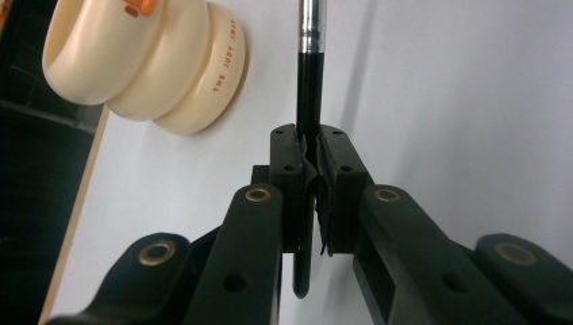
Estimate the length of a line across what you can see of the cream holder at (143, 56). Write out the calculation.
Real span: about 13.1 cm
Edges: (50, 25), (239, 82)
Span in the image = sqrt((239 - 50)^2 + (82 - 25)^2) = 197 px
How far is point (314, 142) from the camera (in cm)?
10.3
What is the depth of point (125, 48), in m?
0.150
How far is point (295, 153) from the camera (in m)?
0.090
